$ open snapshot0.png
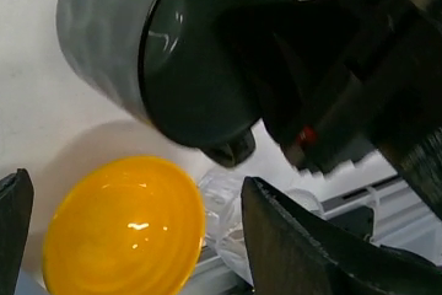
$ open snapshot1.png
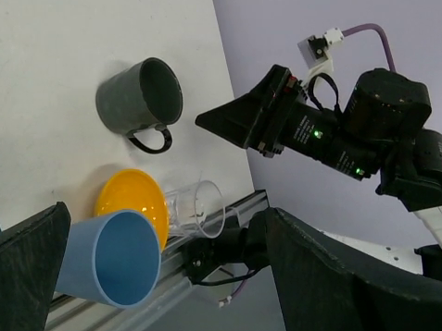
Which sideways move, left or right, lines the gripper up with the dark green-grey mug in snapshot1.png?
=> left
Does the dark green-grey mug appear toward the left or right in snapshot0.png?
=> left
